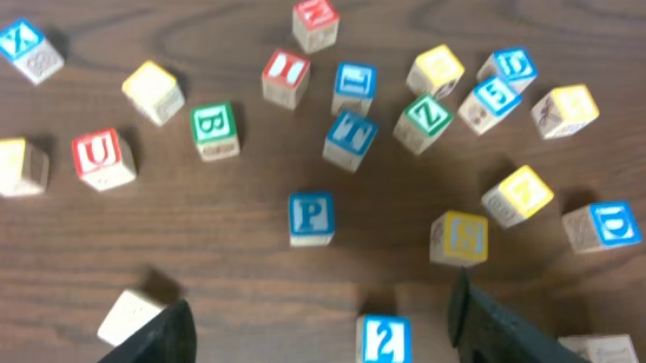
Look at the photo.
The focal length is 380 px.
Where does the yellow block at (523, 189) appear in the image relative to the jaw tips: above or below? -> Above.
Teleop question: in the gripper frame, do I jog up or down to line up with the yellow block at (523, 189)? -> Down.
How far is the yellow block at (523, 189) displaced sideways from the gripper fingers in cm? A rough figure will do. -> Right 15 cm.
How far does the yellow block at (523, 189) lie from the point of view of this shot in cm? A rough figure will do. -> About 28 cm.
